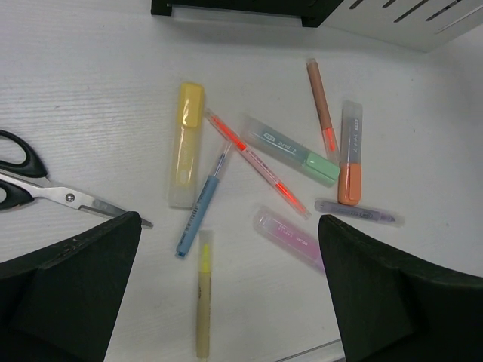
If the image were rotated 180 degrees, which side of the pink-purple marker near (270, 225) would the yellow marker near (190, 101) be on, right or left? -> Right
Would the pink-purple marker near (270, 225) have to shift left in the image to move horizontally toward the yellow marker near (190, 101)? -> Yes
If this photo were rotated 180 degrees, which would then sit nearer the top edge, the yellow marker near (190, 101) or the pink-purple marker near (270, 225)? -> The pink-purple marker
